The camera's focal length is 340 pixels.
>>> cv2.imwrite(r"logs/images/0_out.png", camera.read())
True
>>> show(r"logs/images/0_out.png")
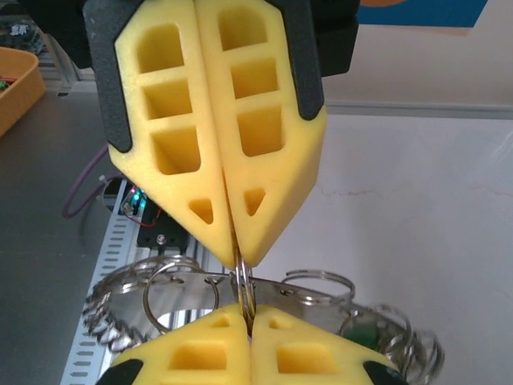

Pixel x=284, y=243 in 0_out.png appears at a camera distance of 48.7 centimeters.
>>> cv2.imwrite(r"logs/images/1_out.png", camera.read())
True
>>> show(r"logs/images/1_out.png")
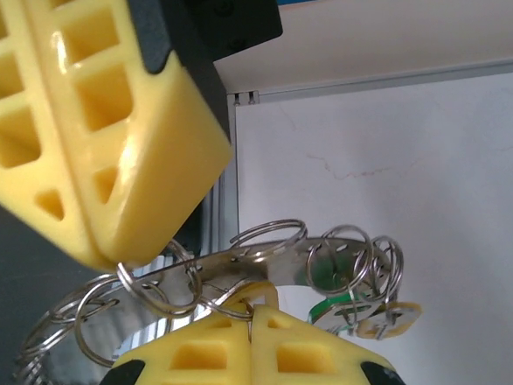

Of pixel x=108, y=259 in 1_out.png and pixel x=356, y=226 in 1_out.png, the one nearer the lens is pixel x=108, y=259 in 1_out.png.
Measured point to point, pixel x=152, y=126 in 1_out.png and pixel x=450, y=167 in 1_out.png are 54.8 centimeters apart.
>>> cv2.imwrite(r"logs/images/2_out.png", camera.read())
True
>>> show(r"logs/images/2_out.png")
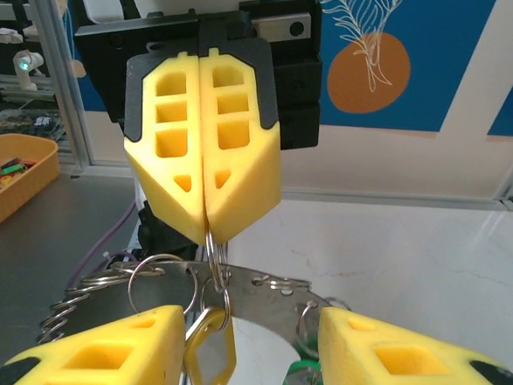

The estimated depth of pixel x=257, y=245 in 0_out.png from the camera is 7.7 centimeters.
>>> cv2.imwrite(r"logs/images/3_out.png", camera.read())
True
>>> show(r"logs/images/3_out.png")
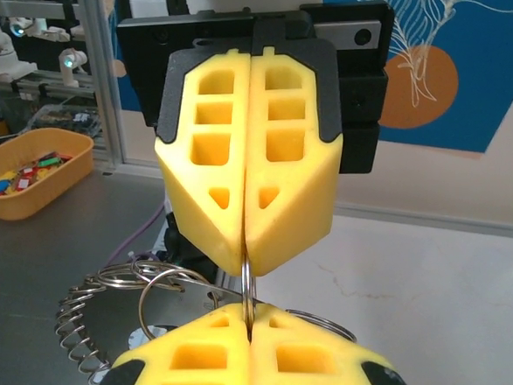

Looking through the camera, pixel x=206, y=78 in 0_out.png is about 7.6 centimeters away.
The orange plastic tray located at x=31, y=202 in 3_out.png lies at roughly 59.7 centimeters from the camera.
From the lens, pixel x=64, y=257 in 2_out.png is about 55.6 centimeters away.
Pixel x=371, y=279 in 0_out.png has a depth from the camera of 45.9 centimeters.
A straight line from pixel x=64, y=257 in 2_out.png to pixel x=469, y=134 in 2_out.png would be 85.0 centimeters long.
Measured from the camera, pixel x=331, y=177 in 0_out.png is 57.1 centimeters away.
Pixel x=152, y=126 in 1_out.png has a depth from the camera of 5.9 centimeters.
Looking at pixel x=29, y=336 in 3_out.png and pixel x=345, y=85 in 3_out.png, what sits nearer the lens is pixel x=345, y=85 in 3_out.png.
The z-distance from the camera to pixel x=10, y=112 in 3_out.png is 223.1 centimeters.
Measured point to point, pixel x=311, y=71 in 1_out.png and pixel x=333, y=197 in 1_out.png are 34.5 centimeters apart.
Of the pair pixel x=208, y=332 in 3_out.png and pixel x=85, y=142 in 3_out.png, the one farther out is pixel x=85, y=142 in 3_out.png.
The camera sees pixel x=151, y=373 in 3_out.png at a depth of 5.9 centimeters.
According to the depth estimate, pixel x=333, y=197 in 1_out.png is 50.2 centimeters from the camera.
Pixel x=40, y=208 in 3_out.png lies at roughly 62.9 centimeters from the camera.
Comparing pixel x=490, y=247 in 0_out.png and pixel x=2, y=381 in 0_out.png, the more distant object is pixel x=490, y=247 in 0_out.png.
